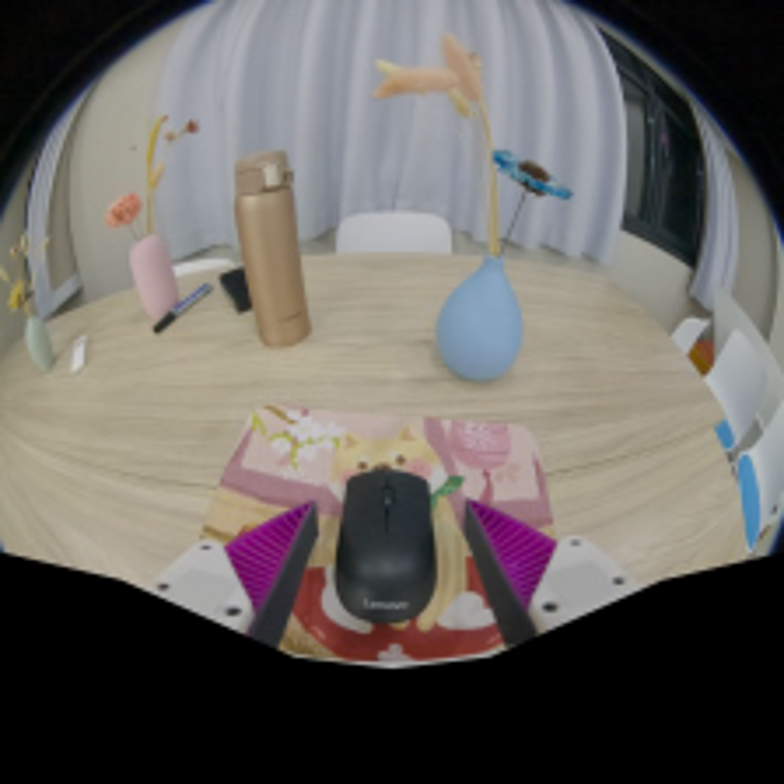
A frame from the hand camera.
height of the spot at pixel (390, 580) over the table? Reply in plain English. It's 0.038 meters up.
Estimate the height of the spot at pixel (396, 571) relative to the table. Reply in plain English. Its height is 0.038 meters.
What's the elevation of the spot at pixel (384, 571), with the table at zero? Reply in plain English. It's 0.038 meters up.
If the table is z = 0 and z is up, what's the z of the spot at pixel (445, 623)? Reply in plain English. Its height is 0.000 meters.
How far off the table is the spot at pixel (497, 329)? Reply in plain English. It's 0.071 meters up.
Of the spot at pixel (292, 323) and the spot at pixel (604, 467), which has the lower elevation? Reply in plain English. The spot at pixel (604, 467) is lower.
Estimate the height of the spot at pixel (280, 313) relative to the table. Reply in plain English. Its height is 0.044 meters.
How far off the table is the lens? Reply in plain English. It's 0.206 meters up.
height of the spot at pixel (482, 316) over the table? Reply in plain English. Its height is 0.079 meters.
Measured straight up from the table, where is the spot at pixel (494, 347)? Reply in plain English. It's 0.055 meters up.
